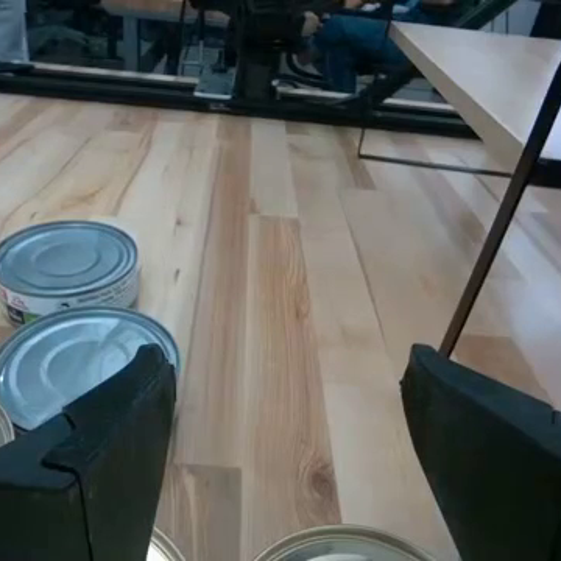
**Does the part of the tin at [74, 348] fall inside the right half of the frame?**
no

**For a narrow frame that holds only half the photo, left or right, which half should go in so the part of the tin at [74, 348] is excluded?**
right

